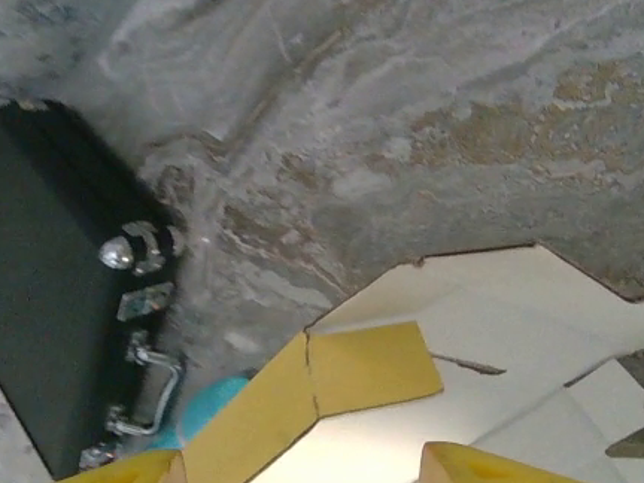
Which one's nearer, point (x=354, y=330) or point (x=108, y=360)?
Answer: Point (x=354, y=330) is closest.
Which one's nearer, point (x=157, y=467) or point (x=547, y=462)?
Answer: Point (x=157, y=467) is closest.
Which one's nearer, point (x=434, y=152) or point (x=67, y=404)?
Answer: Point (x=434, y=152) is closest.
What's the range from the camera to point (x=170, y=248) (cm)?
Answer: I'd say 40.9 cm.
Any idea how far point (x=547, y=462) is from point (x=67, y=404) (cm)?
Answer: Estimated: 38.3 cm.
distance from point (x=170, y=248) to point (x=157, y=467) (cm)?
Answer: Estimated: 34.0 cm.
